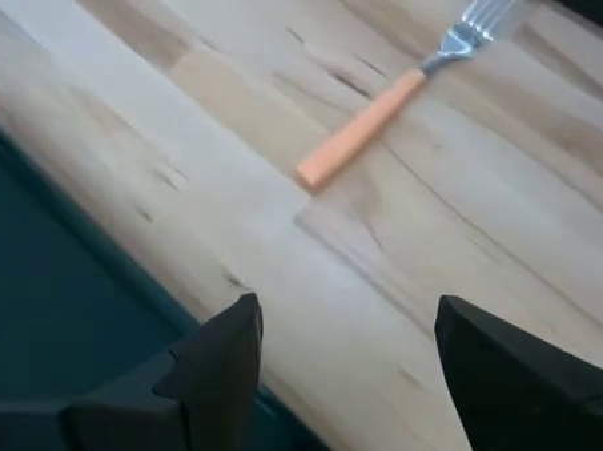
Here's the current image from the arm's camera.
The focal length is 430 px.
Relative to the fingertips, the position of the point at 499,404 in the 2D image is lower.
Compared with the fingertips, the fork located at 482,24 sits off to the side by 4.3 inches right.
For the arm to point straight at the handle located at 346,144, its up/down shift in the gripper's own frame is 0.7 inches up.
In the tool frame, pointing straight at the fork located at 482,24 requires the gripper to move up.
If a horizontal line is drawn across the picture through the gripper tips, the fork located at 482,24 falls above it.
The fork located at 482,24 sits 12.0 inches from the camera.
